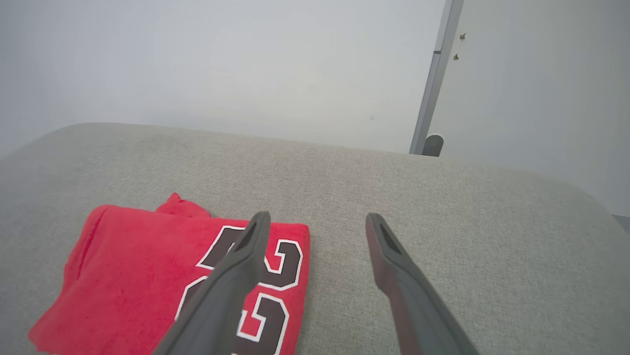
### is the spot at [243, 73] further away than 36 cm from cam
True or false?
True.

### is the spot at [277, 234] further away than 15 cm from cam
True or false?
True.

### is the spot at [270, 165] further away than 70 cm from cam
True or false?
False.

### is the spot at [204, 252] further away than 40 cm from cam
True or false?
False.

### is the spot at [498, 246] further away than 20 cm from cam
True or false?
True.

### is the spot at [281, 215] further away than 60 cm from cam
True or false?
False.

